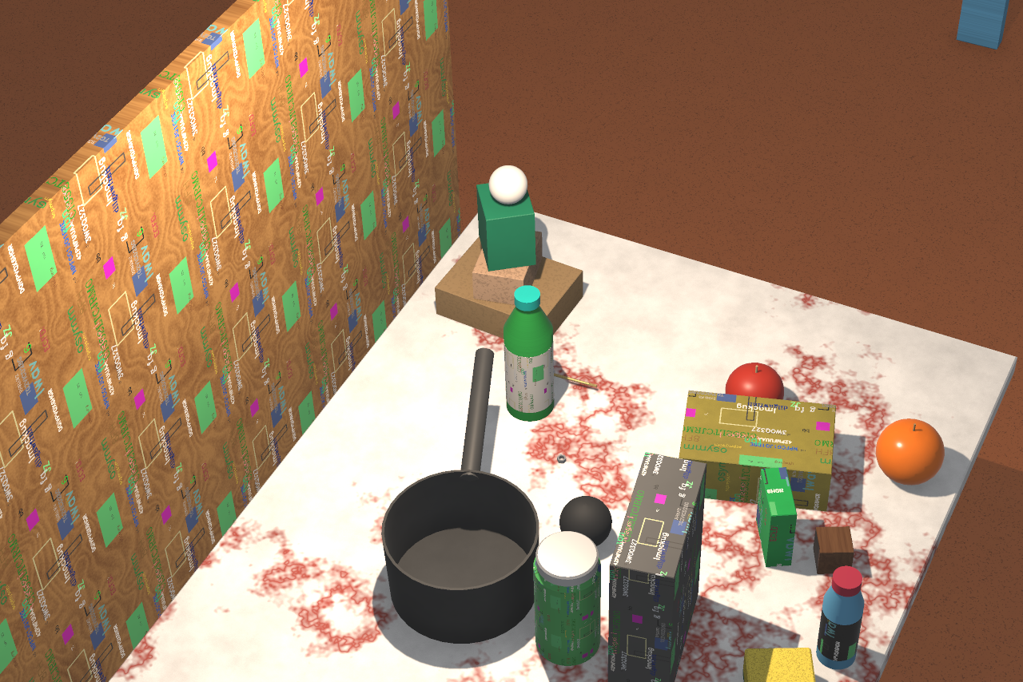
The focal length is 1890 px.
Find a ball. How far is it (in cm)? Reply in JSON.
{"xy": [507, 184], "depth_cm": 226.8}
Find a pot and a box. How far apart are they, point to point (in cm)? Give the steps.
Pot: at (463, 541), depth ≈ 214.0 cm
Box: at (776, 517), depth ≈ 204.9 cm
Gap across the image ≈ 34.3 cm
Depth gap = 214.0 - 204.9 = 9.1 cm
Distance = √(gap across the image² + depth gap²) = √(34.3² + 9.1²) = 35.5 cm
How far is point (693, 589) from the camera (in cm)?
202.1
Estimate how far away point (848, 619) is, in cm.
194.5
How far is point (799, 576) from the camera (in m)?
2.10
